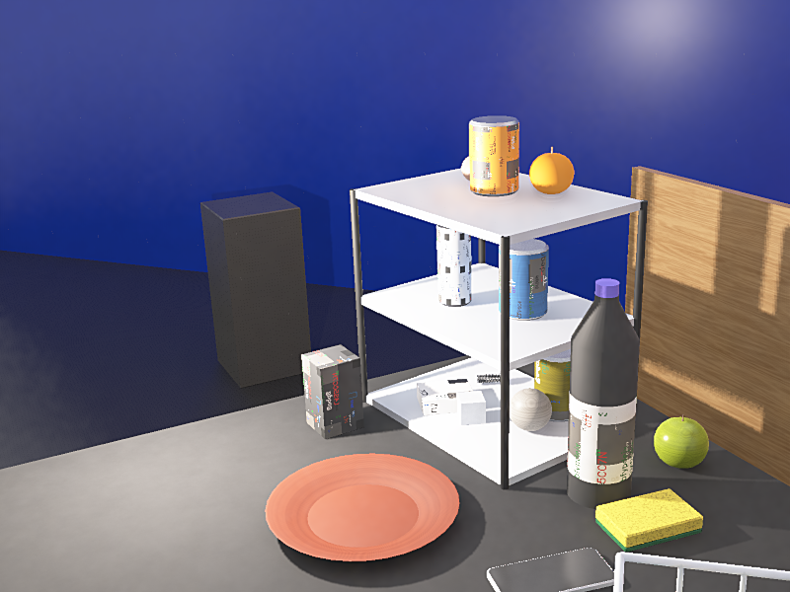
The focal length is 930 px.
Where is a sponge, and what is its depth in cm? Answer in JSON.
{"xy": [648, 520], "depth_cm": 118.7}
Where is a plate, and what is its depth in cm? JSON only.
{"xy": [361, 507], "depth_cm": 127.7}
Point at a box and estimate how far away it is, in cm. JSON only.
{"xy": [333, 391], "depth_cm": 145.3}
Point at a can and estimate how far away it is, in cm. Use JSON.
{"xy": [453, 266], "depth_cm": 143.7}
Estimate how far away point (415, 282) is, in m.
1.582
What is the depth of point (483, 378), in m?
1.596
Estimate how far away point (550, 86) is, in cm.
356.3
